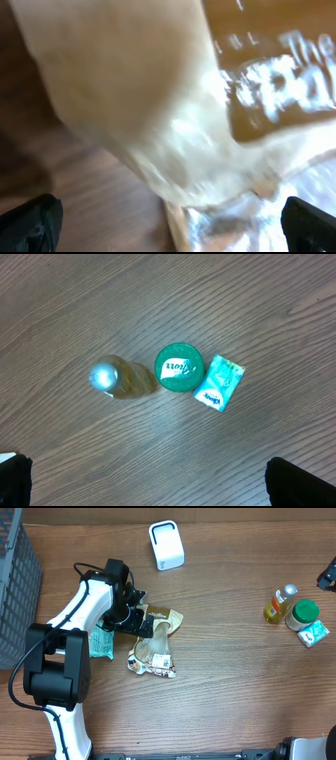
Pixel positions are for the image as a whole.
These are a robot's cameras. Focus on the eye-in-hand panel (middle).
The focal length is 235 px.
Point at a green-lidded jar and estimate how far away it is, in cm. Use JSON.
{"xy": [178, 368], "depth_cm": 29.7}
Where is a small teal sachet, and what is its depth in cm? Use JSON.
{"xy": [219, 383], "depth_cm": 34.6}
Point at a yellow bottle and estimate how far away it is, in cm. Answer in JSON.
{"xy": [118, 380], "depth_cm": 23.8}
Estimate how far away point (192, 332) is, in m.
0.383
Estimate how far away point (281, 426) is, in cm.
35.6
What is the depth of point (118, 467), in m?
0.404
